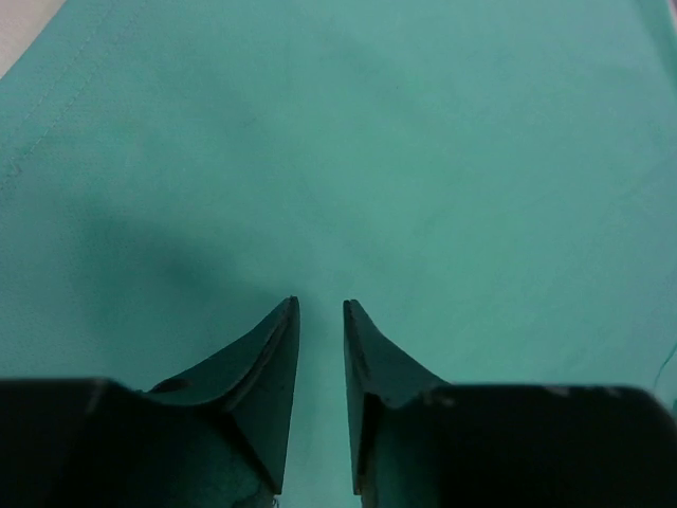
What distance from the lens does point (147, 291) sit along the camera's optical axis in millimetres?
154

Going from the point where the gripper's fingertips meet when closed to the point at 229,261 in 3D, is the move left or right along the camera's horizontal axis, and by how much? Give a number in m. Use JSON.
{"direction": "left", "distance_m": 0.039}

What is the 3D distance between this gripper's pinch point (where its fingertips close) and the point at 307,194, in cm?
5.8

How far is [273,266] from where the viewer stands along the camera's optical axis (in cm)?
18.0

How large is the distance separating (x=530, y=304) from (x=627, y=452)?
273 millimetres

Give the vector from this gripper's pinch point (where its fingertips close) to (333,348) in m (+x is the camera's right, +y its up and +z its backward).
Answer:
(0.004, -0.026, -0.050)

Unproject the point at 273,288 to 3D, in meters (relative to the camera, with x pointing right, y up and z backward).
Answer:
(-0.027, -0.013, -0.181)

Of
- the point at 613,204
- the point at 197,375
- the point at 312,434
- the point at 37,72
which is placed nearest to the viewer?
the point at 197,375

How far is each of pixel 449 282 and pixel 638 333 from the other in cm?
24.9

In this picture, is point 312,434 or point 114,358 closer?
point 114,358

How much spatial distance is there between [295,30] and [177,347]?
0.14m

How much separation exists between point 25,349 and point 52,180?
0.186 ft

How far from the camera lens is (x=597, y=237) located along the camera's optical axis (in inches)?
12.42

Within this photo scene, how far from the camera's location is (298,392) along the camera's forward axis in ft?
0.63

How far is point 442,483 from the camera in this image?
0.096 feet

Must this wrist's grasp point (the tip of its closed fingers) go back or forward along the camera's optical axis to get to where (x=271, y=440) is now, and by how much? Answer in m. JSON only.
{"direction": "back", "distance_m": 0.059}

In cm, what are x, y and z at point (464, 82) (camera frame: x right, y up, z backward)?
(7.1, 9.7, -22.8)

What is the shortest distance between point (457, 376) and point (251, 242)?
0.498 ft

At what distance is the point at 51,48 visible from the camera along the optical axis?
132 millimetres

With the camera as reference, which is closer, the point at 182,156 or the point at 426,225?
the point at 182,156

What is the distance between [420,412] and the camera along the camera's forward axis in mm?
34

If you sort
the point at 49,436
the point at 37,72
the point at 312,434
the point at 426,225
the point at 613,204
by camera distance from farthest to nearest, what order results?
1. the point at 613,204
2. the point at 426,225
3. the point at 312,434
4. the point at 37,72
5. the point at 49,436

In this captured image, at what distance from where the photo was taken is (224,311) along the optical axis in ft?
0.56

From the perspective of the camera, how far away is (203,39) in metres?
0.16

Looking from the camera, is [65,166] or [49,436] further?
[65,166]

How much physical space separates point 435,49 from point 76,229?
18.7cm

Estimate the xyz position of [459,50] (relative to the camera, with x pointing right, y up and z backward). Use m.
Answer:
(0.067, 0.113, -0.224)
